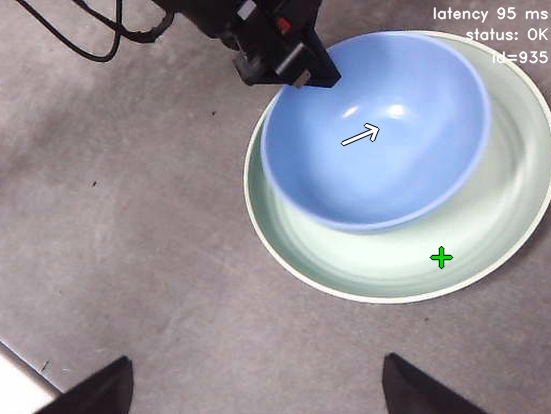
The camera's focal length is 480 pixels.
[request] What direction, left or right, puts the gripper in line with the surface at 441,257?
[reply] right
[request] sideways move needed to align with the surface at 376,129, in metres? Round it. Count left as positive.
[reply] -0.09
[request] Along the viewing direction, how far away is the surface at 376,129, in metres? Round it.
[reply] 0.36
